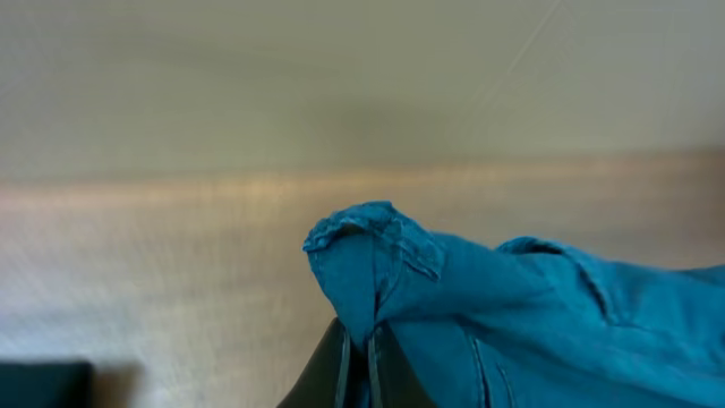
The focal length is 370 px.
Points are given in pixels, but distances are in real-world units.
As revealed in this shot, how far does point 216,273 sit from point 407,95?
0.591ft

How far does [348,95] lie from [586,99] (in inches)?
8.30

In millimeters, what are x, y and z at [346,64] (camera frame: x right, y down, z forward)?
(-11, -87, 227)

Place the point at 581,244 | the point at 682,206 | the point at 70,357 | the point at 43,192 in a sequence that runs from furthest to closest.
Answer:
the point at 682,206, the point at 581,244, the point at 43,192, the point at 70,357

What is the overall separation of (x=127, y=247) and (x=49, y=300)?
0.162ft

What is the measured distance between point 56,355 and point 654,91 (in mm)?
484

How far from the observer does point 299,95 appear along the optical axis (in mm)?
242

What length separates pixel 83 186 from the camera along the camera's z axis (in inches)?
10.29

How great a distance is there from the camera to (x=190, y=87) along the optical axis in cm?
21.7

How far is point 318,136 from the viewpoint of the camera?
28.2 cm

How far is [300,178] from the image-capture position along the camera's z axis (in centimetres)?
29.8

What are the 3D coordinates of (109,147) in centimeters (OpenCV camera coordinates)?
(-17.0, -3.8, 24.4)

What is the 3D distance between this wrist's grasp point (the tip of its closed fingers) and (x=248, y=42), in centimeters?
17.3

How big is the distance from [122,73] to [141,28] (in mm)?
32

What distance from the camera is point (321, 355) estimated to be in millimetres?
72

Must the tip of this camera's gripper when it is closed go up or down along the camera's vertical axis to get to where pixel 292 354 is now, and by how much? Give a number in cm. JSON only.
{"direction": "down", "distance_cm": 5.9}

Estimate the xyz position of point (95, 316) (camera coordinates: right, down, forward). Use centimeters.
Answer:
(-16.0, 6.7, 21.7)

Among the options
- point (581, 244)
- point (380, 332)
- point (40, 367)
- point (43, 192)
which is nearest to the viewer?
point (380, 332)

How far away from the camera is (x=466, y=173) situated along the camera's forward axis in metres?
0.34

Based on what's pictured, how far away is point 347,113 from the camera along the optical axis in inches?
10.50

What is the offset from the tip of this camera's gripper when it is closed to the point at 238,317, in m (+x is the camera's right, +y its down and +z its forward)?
(-0.078, 0.038, 0.137)

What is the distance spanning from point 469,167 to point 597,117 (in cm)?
12.9

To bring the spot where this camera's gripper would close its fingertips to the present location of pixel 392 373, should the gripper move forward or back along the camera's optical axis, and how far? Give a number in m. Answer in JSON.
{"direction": "back", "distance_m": 0.031}

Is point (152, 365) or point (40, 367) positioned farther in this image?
point (152, 365)

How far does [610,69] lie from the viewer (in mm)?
286

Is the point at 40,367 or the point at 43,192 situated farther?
the point at 43,192

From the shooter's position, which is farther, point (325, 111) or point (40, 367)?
point (325, 111)
